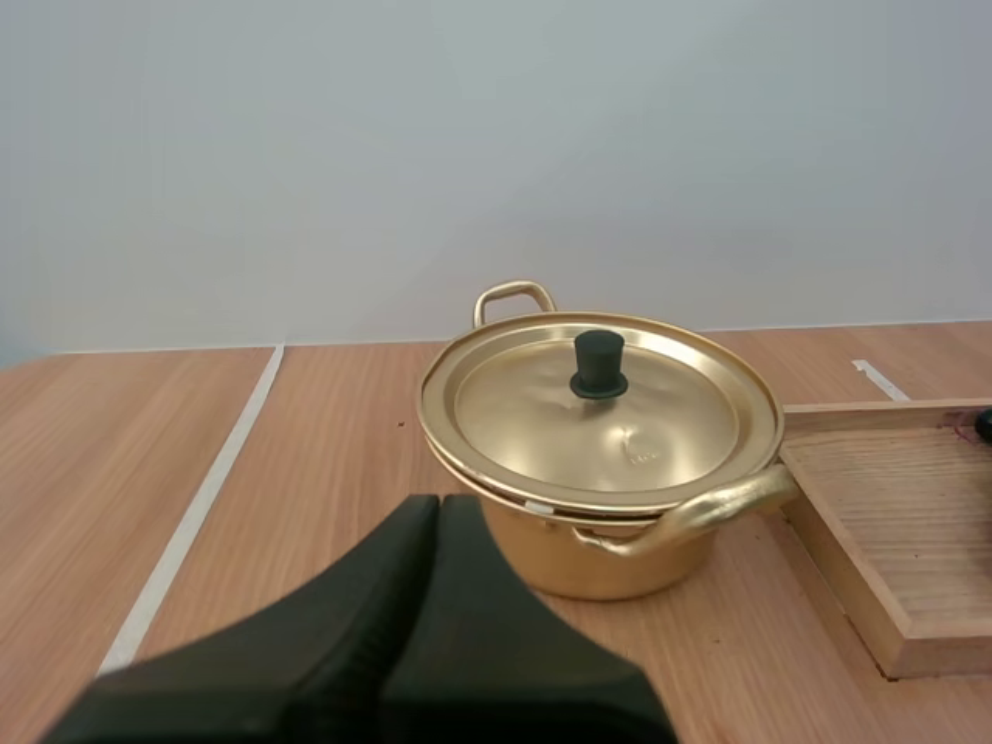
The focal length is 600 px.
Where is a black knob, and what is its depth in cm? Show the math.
Location: (600, 365)
Edges: (599, 329), (599, 400)
Size in pixels = 400 − 329 = 71 px
Actual size ≈ 3.4 cm
Depth = focal length × actual size ÷ size in pixels = 600 × 3.4 ÷ 71 = 28.7 cm
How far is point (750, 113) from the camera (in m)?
0.421
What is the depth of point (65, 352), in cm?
48.8
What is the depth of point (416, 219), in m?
0.448
